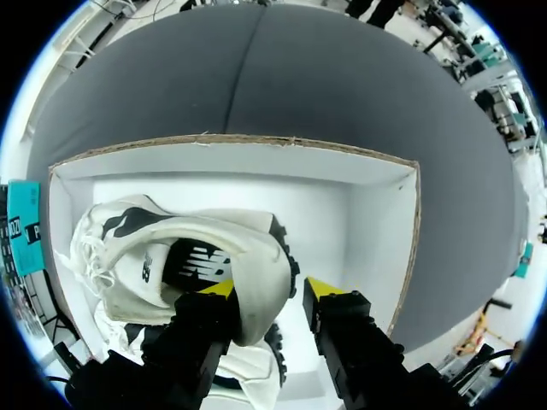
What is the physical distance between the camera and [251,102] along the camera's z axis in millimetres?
183

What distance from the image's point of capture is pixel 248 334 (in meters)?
0.076

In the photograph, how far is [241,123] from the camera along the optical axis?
18.3 cm

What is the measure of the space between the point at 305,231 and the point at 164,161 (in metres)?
0.147

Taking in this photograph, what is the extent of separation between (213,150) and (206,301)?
0.079 meters

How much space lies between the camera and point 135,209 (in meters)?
0.138

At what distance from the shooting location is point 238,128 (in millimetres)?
183

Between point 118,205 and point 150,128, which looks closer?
point 118,205

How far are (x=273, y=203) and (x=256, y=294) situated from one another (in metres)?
0.113

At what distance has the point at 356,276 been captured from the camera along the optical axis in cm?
15.5

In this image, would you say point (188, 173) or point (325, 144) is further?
point (188, 173)

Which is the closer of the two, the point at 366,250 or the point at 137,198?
the point at 366,250

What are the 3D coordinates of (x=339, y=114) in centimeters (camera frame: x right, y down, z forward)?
(7.9, -11.4, 18.7)

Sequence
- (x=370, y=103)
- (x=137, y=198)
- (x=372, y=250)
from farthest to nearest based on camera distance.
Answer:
(x=370, y=103)
(x=137, y=198)
(x=372, y=250)

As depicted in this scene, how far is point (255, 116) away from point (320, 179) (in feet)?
0.334

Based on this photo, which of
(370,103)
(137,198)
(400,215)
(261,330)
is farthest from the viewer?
(370,103)

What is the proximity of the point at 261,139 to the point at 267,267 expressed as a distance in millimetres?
67

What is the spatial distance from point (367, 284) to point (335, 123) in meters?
0.175

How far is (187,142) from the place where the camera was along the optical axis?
8.1 cm

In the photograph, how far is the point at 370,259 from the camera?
0.445 ft

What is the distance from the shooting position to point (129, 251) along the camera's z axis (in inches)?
3.81

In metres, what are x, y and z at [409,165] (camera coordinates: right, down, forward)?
(0.084, -0.028, 0.087)

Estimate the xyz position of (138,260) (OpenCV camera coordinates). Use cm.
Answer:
(-9.9, 3.7, 10.0)
